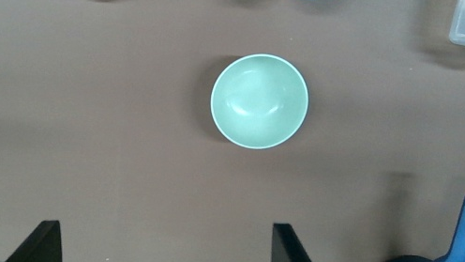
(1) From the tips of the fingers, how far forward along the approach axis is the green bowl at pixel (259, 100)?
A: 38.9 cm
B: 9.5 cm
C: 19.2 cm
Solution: A
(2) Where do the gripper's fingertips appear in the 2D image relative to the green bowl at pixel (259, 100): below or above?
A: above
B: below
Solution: B
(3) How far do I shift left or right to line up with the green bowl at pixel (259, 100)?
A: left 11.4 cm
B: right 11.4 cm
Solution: B
